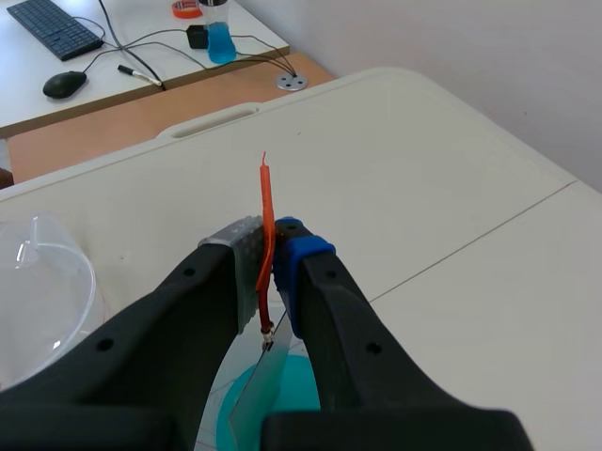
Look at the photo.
* **camera-to-pixel 244,131 distance (meters):** 0.397
* **line length pixel 470,316 to pixel 427,334 (meters):** 0.037
* **estimated depth of pixel 427,334 (meters):** 0.261
* **pixel 32,371 / pixel 244,131 distance (meters):** 0.278
* **pixel 16,374 to pixel 490,326 dist (meters):** 0.330
